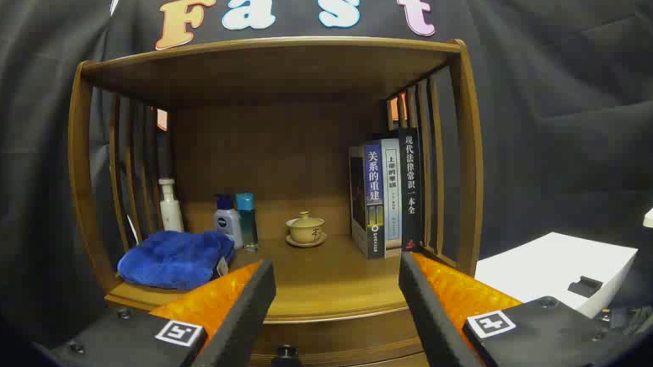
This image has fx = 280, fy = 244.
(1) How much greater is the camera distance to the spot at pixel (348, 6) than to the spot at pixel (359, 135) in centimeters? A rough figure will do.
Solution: ~27 centimeters
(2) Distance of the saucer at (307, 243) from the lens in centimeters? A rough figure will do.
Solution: ~59 centimeters
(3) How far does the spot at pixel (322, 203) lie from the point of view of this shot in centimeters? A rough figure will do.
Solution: ~68 centimeters
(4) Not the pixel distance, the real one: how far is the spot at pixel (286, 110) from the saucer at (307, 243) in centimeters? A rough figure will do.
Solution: ~37 centimeters
